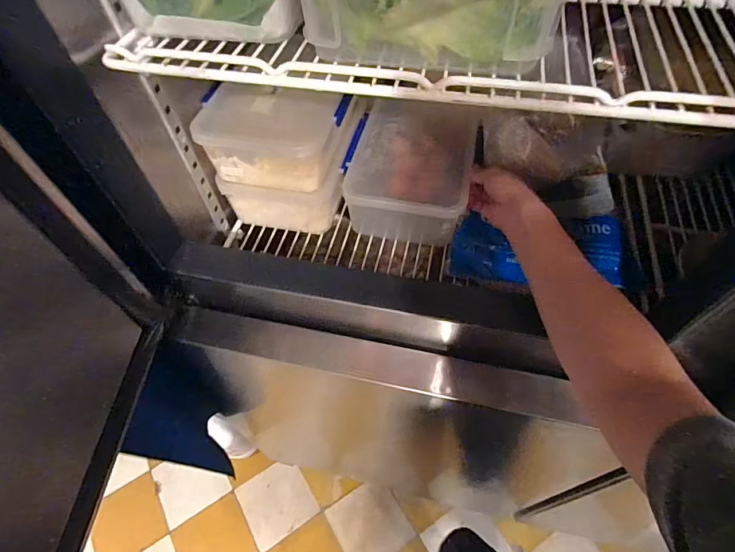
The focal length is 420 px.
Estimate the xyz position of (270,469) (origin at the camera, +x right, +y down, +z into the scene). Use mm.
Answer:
(-296, 589, 1265)

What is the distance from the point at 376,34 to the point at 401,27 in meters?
0.02

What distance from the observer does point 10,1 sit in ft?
0.96

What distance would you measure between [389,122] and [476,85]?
0.33 metres

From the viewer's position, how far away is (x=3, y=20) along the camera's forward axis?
0.29m

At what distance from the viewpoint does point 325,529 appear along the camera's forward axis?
120.1cm

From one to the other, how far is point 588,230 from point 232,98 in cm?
47.8

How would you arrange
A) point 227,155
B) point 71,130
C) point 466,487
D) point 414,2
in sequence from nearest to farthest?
point 414,2, point 71,130, point 227,155, point 466,487

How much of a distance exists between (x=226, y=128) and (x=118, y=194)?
0.476 ft

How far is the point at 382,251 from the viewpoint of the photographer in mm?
591

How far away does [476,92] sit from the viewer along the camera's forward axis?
0.31 meters

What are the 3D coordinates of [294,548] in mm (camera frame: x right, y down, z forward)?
(-205, 772, 1176)

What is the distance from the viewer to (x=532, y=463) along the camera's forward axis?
1.14 meters

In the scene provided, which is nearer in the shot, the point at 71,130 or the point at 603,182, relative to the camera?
the point at 71,130

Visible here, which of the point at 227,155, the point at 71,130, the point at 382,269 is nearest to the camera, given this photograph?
the point at 71,130

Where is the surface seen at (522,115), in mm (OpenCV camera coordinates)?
(201, -208, 538)

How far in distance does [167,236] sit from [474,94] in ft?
1.21

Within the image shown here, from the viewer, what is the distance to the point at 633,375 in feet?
1.01

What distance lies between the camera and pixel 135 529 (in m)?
1.22

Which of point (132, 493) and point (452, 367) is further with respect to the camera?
point (132, 493)

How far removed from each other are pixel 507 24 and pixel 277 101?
0.31 metres

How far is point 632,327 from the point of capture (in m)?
0.34

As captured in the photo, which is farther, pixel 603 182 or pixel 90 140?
pixel 603 182
